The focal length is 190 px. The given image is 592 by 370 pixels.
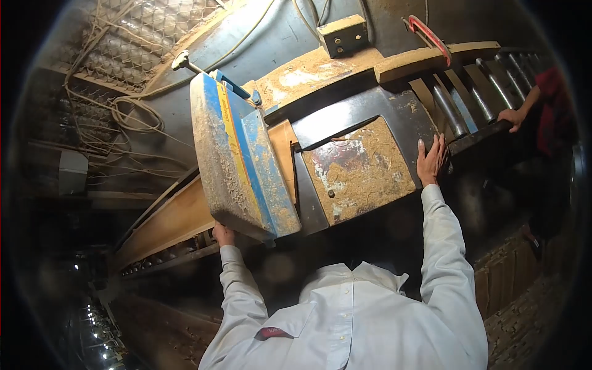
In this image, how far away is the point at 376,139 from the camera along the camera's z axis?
56.0 centimetres

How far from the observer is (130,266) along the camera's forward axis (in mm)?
1044

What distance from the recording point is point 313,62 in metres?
0.640

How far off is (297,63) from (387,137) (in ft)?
1.545

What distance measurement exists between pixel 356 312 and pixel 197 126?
20.51 inches

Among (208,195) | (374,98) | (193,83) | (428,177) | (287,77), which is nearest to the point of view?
(208,195)

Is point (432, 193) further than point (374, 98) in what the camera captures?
No

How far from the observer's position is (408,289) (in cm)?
51.9

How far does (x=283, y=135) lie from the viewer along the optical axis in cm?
61.7

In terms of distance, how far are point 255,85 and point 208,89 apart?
33.8cm

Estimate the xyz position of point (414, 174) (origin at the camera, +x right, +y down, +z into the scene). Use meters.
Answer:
(0.370, -0.043, 0.505)

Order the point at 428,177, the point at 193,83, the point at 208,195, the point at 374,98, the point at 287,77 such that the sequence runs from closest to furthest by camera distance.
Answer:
1. the point at 208,195
2. the point at 193,83
3. the point at 428,177
4. the point at 374,98
5. the point at 287,77

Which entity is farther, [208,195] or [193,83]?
[193,83]

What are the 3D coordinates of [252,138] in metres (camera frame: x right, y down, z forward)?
(-0.124, -0.145, 0.527)

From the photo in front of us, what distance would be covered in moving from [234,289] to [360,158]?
0.537 meters

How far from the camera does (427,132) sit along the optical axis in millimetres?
483

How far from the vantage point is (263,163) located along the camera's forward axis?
20.09 inches

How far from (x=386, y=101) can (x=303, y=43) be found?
632 millimetres

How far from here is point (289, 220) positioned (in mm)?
476

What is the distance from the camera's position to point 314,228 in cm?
59.7

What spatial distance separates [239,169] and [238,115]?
202mm

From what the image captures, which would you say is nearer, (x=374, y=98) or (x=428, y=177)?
(x=428, y=177)

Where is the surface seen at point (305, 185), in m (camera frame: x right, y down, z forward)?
(0.034, -0.010, 0.626)
